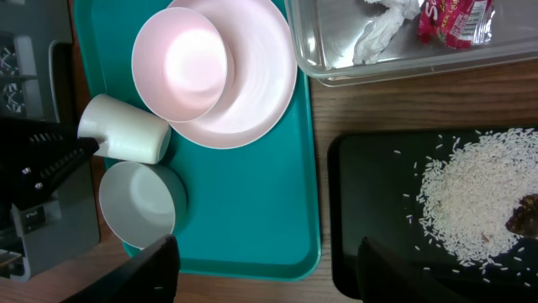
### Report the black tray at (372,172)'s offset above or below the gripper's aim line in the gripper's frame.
Down 0.08 meters.

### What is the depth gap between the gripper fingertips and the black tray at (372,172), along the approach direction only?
About 0.20 meters.

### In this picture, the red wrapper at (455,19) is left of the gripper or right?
Right.

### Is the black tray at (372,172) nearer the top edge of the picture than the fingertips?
Yes.

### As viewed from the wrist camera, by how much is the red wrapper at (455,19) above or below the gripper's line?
Up 0.08 meters.

